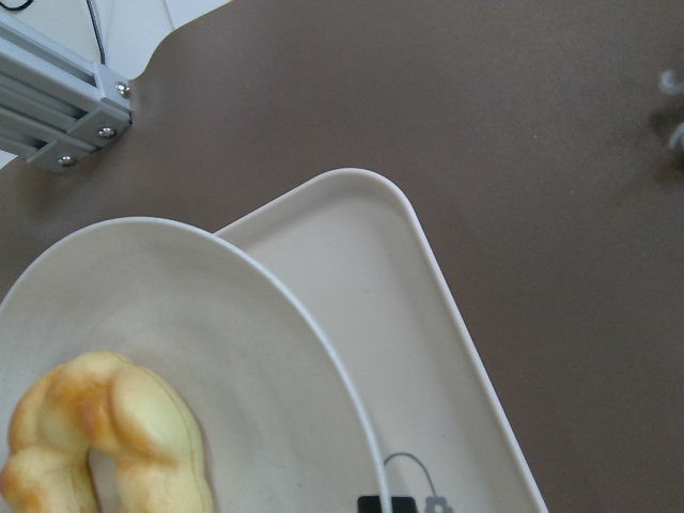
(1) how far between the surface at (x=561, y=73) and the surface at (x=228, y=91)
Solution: They're about 16.2 cm apart.
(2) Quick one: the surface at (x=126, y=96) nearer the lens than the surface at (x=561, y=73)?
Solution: no
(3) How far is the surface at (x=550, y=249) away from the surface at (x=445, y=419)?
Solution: It's about 7.5 cm.
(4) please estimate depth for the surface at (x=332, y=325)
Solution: The surface at (x=332, y=325) sits about 20.8 cm away.
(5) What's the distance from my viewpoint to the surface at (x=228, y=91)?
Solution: Roughly 26.1 cm from the viewpoint.
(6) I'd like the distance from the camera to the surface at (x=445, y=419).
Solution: 18.6 cm.
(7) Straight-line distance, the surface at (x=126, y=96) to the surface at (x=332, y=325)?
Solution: Best guess: 18.1 cm.
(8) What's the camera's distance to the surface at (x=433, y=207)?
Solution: Its depth is about 20.6 cm.
